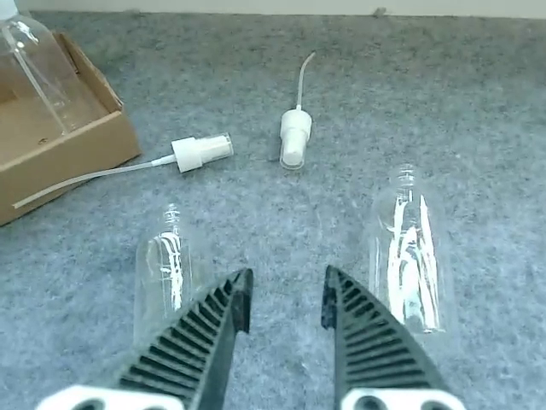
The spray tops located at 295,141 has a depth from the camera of 26.9 cm.
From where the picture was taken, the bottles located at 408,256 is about 22.8 cm away.
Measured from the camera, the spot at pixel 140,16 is 42.4 cm away.
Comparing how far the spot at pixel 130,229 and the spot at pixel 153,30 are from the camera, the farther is the spot at pixel 153,30.
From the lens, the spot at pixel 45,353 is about 20.9 cm away.
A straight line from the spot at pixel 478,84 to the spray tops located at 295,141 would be 16.8 cm long.
